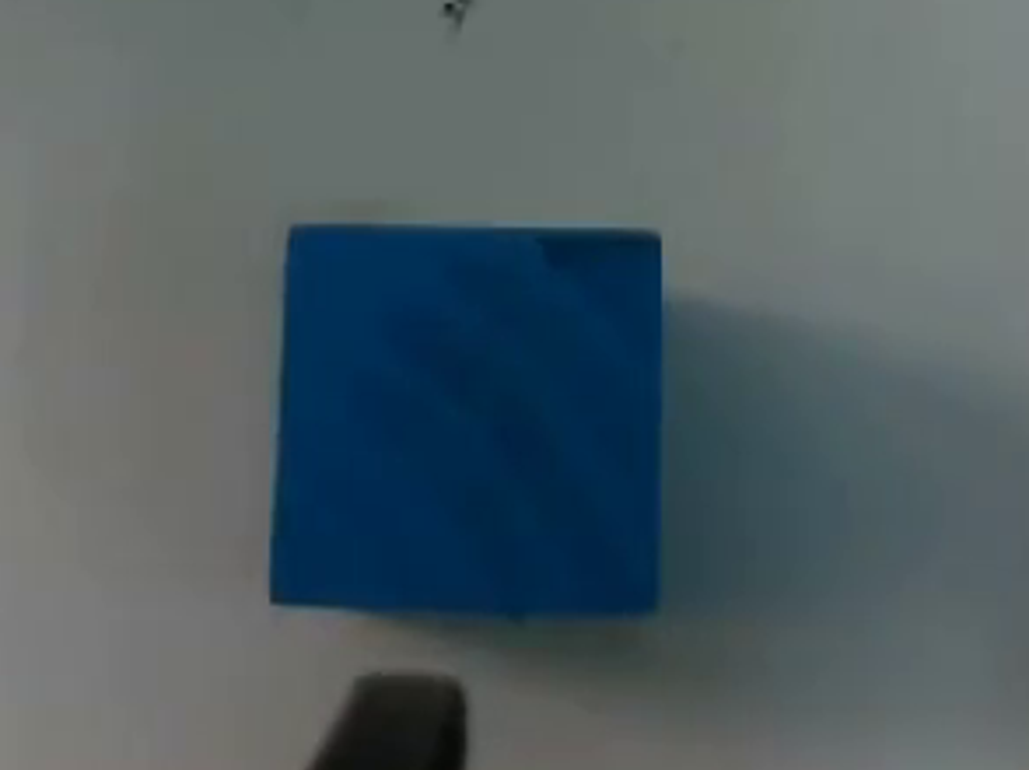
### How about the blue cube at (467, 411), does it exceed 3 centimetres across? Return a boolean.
True

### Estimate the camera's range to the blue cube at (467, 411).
Around 0.271 metres

